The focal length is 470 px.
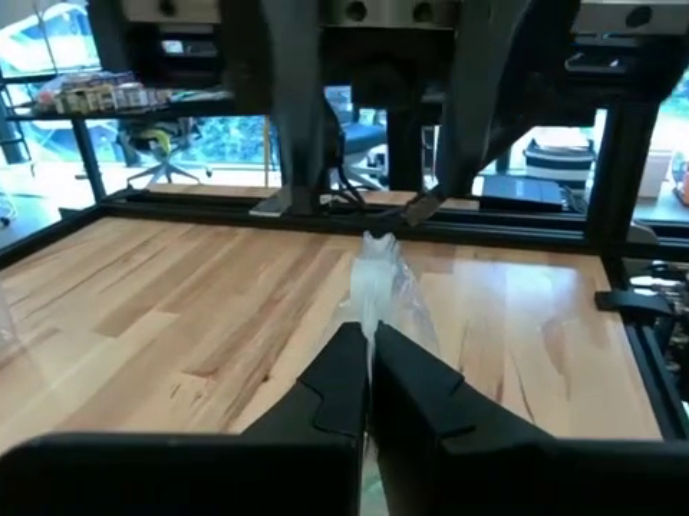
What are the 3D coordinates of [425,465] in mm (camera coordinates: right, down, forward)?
(11, 28, 62)

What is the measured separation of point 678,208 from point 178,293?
2980mm

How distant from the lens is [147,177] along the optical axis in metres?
3.610

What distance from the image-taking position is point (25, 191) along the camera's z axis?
3792 millimetres

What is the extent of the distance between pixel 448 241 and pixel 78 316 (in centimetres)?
44.6

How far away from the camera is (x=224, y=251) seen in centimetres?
61.0

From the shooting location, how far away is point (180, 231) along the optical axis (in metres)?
0.681

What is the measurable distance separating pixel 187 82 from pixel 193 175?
3731mm

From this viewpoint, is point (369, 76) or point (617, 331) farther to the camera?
point (617, 331)

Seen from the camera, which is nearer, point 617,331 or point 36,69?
point 617,331

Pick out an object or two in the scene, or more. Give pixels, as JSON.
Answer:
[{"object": "clear plastic bag", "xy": [383, 287]}]

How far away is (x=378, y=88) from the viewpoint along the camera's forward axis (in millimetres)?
167

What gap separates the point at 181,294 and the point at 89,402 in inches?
6.81

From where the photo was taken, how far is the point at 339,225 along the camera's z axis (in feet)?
2.094

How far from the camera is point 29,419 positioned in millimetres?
348

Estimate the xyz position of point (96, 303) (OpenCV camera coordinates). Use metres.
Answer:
(-0.282, 0.051, 0.504)

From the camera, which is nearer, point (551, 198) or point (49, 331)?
point (49, 331)

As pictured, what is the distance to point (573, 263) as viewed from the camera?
54.5cm
